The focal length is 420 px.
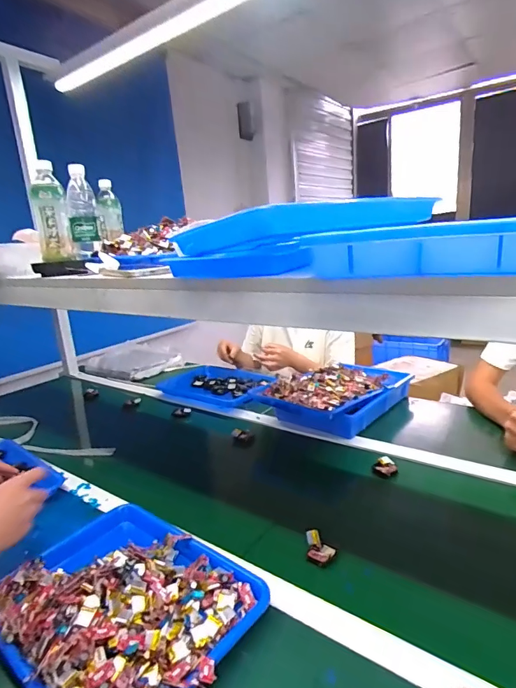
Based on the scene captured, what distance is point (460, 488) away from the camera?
2.456 ft

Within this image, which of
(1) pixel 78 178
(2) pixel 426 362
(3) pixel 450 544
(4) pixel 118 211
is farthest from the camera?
(2) pixel 426 362

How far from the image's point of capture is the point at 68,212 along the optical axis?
2.748ft

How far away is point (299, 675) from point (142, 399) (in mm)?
880

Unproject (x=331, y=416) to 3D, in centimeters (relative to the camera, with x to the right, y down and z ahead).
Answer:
(15.4, 15.2, 87.4)

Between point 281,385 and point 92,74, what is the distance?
117.9 centimetres

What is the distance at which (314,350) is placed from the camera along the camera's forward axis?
1.382 metres

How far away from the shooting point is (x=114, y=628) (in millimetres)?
471

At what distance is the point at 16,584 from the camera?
0.550m

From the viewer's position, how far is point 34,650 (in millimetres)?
462

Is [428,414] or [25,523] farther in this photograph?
[428,414]

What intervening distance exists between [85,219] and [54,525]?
593mm

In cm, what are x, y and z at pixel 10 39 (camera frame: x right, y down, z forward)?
(-77.3, -95.2, 130.7)

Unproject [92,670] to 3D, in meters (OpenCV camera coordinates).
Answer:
(-0.172, 0.338, 0.434)

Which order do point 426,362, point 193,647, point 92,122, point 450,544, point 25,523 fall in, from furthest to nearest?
point 426,362 → point 92,122 → point 450,544 → point 25,523 → point 193,647

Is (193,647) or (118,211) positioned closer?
(193,647)

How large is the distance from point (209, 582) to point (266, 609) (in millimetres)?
81

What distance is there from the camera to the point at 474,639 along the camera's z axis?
19.23 inches

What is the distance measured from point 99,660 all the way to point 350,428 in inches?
24.34

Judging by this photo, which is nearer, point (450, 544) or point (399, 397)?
point (450, 544)

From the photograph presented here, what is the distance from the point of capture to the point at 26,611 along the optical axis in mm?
500

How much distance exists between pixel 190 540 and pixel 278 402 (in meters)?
0.398

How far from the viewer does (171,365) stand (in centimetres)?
150.7
